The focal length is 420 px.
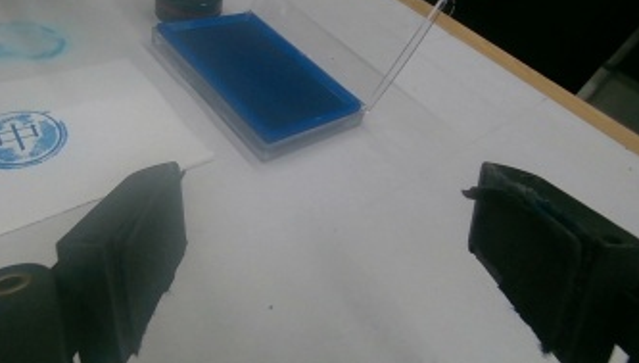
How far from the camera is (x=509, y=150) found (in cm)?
32.8

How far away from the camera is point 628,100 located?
1.483m

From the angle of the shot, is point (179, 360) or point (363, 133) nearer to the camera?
point (179, 360)

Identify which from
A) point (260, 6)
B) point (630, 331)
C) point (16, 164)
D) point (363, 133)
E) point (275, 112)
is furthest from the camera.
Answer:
point (260, 6)

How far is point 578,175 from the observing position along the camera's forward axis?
0.331 metres

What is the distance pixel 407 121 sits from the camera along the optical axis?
316 millimetres

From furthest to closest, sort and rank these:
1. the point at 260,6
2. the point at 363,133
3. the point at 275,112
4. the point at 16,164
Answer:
the point at 260,6
the point at 363,133
the point at 275,112
the point at 16,164

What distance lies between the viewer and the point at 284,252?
0.204 meters

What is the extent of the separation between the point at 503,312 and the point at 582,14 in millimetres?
1655

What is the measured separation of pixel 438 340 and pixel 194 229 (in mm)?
125

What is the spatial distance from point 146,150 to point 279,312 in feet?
0.373

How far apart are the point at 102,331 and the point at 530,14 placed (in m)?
1.875

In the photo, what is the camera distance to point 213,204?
0.690ft

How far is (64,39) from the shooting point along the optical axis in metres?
0.268

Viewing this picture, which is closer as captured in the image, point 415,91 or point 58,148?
point 58,148

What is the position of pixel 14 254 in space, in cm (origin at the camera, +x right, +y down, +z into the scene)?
(-12.5, 3.0, 16.3)

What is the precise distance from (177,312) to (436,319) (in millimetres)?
120

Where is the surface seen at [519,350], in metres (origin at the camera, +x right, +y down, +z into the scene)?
(0.095, 0.081, 0.205)

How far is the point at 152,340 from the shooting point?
157 mm

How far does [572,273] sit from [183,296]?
0.479 ft

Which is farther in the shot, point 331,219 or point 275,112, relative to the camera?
point 275,112

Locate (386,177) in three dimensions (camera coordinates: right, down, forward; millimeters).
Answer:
(42, -3, 265)

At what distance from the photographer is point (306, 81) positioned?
28.7 centimetres
